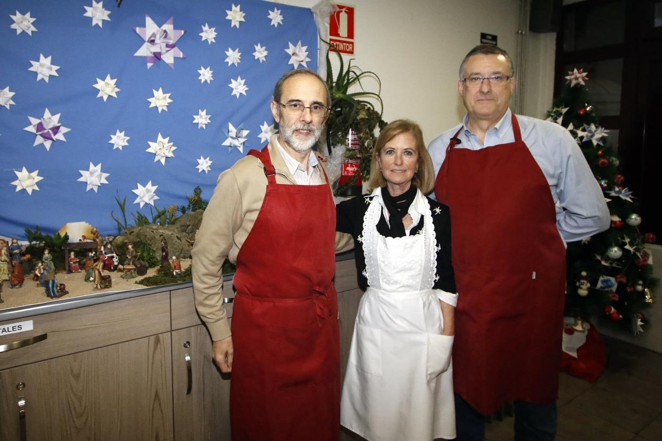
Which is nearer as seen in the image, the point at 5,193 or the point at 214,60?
the point at 5,193

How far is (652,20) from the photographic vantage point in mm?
3521

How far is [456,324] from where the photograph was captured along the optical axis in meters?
1.83

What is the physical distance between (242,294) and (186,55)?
1.31 m

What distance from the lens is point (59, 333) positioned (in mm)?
1460

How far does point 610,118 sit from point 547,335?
284 cm

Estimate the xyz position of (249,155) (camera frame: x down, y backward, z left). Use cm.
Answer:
(-23, -159, 30)

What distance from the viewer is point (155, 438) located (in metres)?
1.68

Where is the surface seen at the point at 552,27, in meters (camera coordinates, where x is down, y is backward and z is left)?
(-1.66, -3.81, -1.91)

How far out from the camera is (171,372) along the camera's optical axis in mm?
1703

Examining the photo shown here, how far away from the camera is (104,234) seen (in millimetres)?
2072

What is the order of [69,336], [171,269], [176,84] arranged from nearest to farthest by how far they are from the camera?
1. [69,336]
2. [171,269]
3. [176,84]

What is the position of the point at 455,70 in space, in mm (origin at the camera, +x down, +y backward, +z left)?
(-1174, -3477, -978)

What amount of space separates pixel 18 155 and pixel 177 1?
3.33 feet

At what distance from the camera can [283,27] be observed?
2.48m

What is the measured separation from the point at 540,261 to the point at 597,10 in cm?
326

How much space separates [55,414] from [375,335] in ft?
3.72

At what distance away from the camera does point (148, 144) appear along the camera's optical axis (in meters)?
2.14

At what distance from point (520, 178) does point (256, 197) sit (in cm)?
102

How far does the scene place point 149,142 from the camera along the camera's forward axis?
2.14 meters

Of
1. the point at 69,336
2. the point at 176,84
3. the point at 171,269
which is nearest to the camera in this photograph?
the point at 69,336

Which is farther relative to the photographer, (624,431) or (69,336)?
(624,431)
